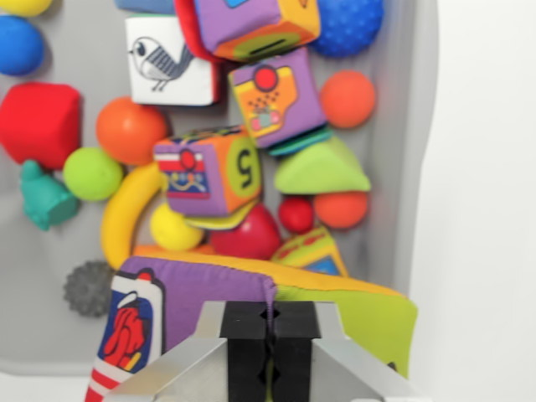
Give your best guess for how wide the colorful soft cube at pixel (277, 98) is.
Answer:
7.5 cm
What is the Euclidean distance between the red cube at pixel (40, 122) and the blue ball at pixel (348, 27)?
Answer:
34.4 cm
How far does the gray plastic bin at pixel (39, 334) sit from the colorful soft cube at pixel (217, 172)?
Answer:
29.0 cm
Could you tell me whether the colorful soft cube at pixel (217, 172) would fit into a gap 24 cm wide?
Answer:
yep
